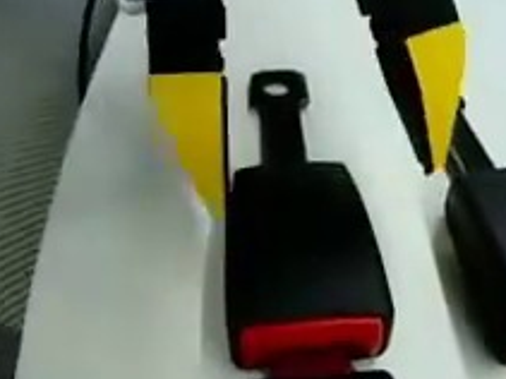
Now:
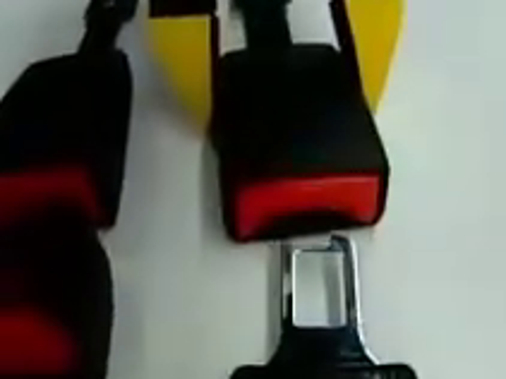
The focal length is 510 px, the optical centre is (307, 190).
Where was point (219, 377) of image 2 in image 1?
out of view
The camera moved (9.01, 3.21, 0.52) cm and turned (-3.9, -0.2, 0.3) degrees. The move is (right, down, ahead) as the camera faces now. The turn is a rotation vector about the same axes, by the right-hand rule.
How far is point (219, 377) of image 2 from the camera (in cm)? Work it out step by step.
In image 1: out of view, so can't triangulate
Depth ≈ 14.1 cm
